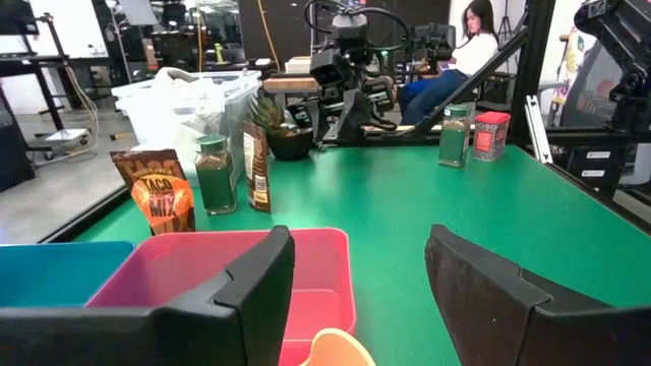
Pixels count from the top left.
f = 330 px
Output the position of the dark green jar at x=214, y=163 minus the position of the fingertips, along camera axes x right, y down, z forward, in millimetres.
(-168, -50, 343)
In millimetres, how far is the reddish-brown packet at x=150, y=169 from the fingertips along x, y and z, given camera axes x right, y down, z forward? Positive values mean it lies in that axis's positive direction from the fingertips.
(-220, -39, 275)
